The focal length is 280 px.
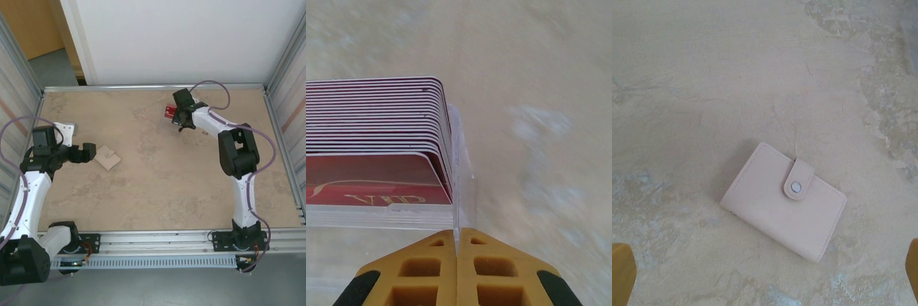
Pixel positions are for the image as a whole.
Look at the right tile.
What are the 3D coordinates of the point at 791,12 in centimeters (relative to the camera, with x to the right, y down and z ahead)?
(3.7, -19.4, 37.5)

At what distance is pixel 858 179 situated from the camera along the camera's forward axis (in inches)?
11.91

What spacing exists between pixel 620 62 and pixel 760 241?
24.6 cm

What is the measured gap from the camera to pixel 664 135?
0.282 metres

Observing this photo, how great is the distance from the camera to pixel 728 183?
27.6 cm

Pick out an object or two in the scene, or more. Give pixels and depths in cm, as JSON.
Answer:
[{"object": "holder", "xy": [784, 200], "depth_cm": 25.6}]

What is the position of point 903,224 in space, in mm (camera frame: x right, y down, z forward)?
(149, 77, 293)

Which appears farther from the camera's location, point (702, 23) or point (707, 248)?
point (702, 23)

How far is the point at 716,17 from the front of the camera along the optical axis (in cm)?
34.9

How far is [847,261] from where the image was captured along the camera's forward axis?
26.9 centimetres

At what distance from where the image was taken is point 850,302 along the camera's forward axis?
256mm

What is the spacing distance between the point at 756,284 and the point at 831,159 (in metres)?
0.151

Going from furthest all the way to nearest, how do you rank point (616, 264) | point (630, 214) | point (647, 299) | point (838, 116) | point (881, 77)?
point (881, 77) > point (838, 116) > point (630, 214) > point (647, 299) > point (616, 264)

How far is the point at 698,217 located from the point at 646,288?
72 millimetres

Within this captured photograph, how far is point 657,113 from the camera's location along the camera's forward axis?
29.0cm

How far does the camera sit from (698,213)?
0.856 feet

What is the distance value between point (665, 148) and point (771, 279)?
0.536 ft

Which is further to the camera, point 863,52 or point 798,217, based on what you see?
point 863,52
